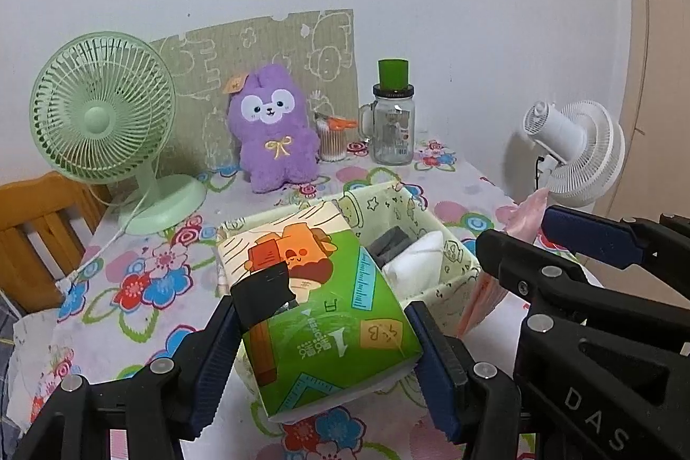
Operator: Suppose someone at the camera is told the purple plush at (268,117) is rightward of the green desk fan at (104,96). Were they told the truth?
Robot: Yes.
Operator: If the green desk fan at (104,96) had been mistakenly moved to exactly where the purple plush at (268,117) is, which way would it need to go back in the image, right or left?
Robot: Left.
